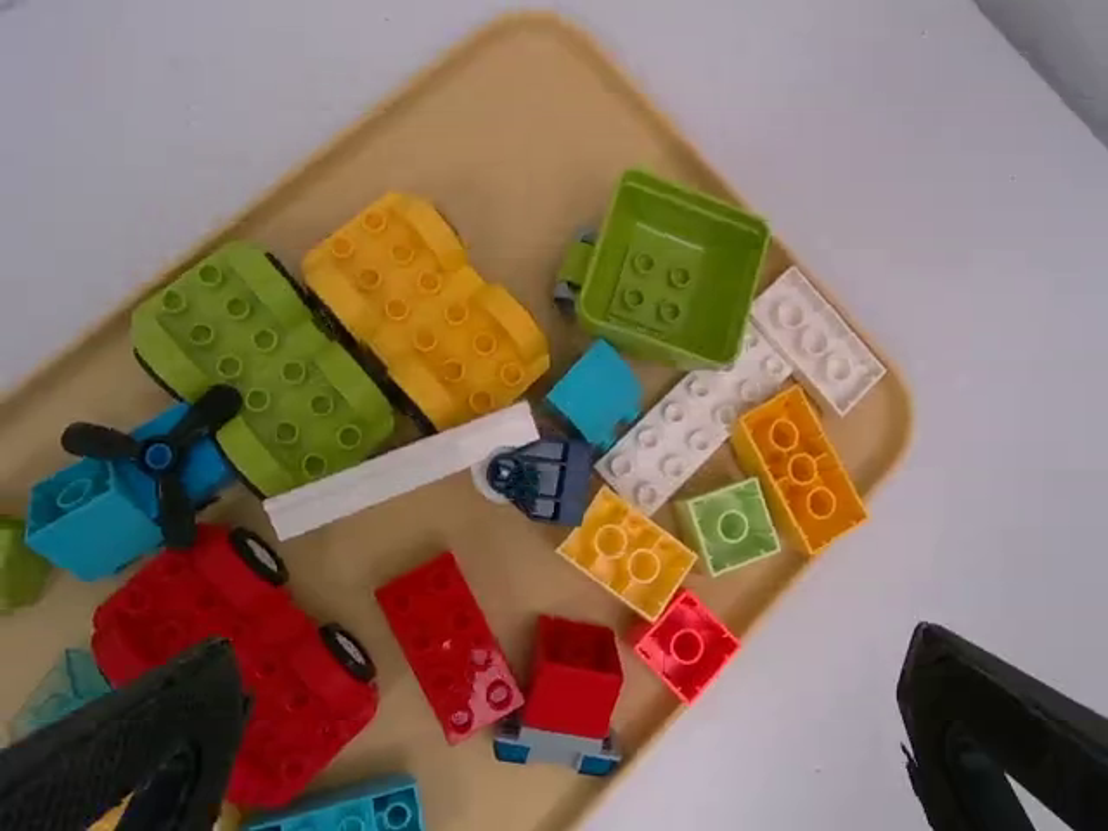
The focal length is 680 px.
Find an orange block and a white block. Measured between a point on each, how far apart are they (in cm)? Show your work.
Orange block: pixel (779, 440), depth: about 28.9 cm
White block: pixel (428, 459), depth: about 23.8 cm
Offset across the image: about 14.0 cm
Depth offset = 28.9 - 23.8 = 5.1 cm
Straight-line distance = sqrt(offset across the image^2 + depth offset^2) = sqrt(14.0^2 + 5.1^2) = 14.9 cm
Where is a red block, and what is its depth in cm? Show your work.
Position in the image: (433, 613)
Edge pixels: (412, 570), (488, 724)
Size in the image = sqrt((488 - 412)^2 + (724 - 570)^2) = 172 px
Actual size: about 6.4 cm
Depth = focal length * actual size / size in the image = 680 * 6.4 / 172 = 25.3 cm
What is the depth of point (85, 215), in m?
0.274
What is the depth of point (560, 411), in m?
0.261
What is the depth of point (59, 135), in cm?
27.7
